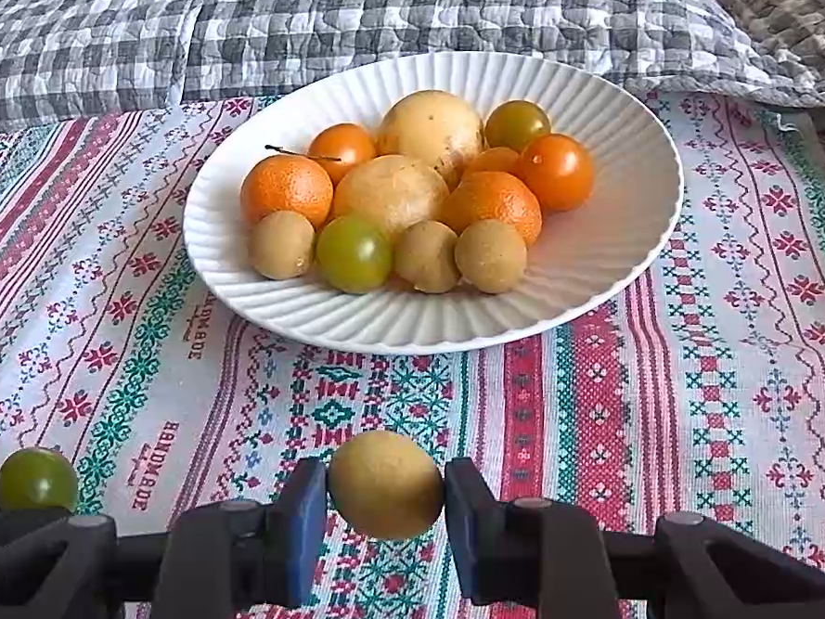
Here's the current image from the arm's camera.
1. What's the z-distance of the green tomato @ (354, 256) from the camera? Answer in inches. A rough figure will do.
10 inches
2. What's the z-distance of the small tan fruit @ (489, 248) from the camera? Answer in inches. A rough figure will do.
10 inches
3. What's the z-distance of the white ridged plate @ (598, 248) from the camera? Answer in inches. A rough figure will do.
10 inches
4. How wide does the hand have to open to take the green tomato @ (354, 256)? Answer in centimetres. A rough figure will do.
3 centimetres
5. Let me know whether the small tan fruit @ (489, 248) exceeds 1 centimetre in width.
Yes
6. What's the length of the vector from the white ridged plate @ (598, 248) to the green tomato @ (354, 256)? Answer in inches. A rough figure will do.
4 inches
